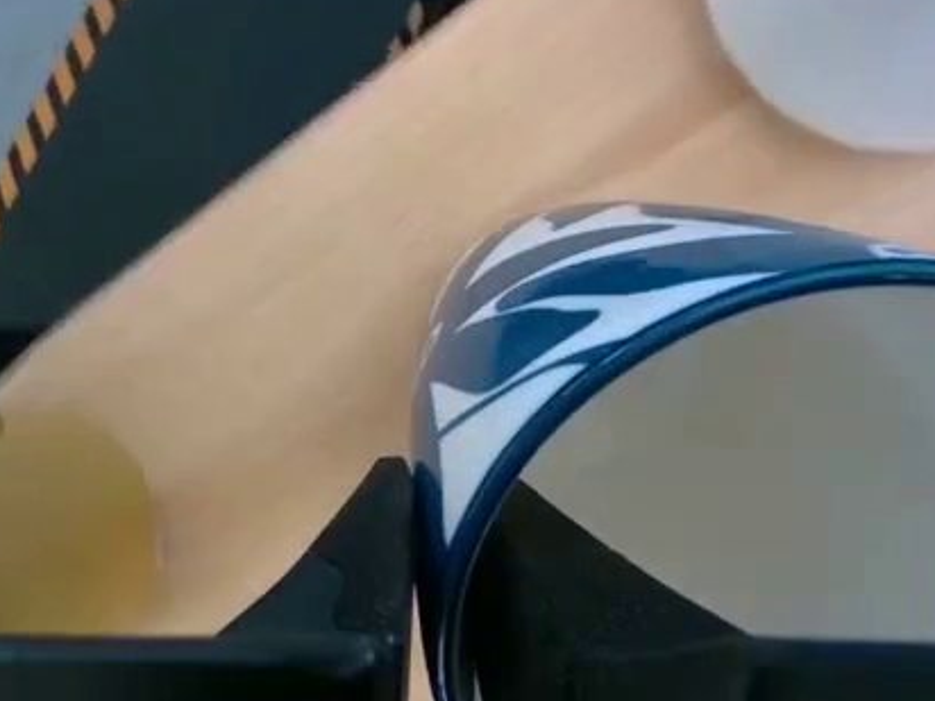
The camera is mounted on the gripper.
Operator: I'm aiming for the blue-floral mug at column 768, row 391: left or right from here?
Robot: right
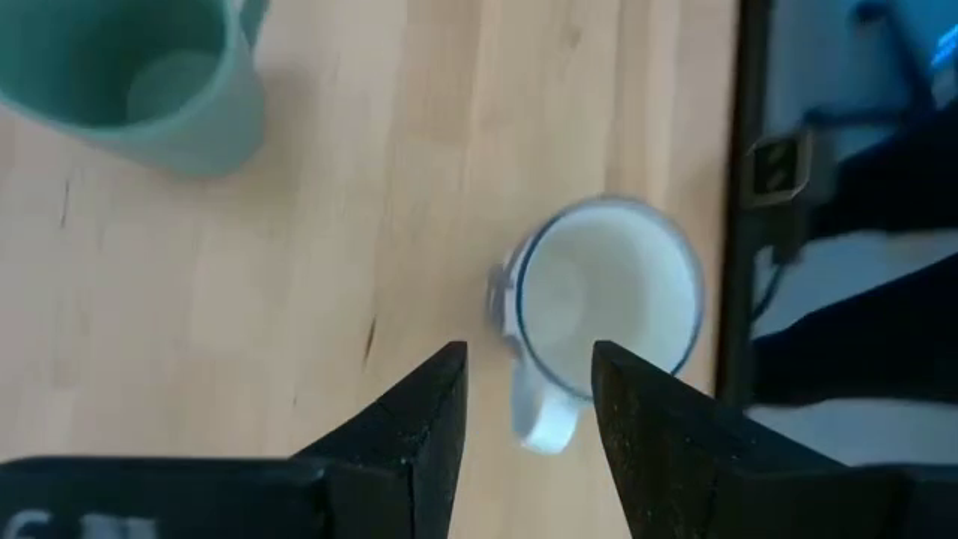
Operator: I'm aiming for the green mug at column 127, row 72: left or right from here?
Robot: left
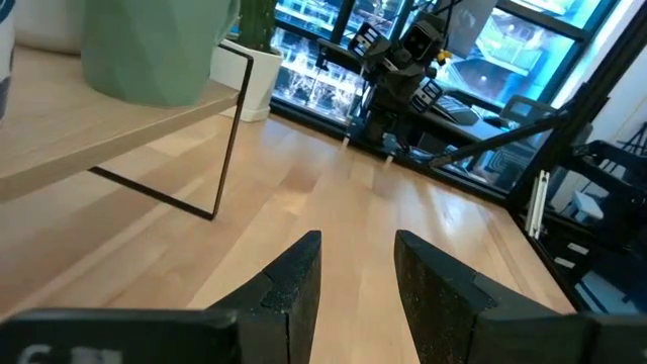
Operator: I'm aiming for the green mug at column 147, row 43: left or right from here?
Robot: left
